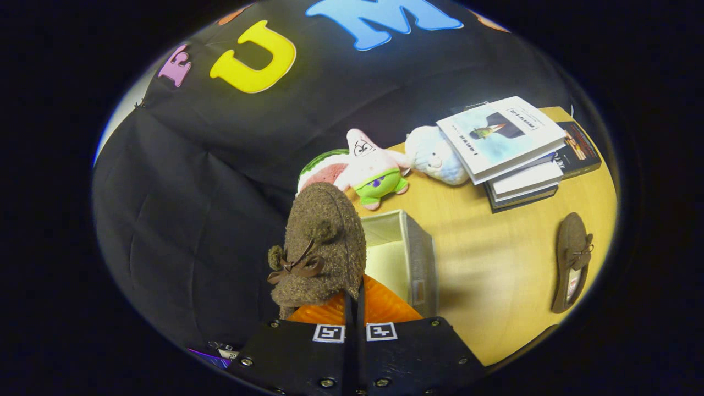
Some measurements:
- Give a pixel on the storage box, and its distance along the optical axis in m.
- (410, 258), 0.210 metres
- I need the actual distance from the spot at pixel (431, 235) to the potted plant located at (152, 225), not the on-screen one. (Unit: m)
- I can't answer that: there isn't a potted plant in the photo.
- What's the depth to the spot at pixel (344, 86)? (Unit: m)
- About 0.426 metres.
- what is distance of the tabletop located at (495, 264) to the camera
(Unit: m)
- Roughly 0.257 metres from the viewpoint.
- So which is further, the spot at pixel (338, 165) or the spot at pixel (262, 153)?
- Farther: the spot at pixel (262, 153)
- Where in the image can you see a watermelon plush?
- (322, 168)
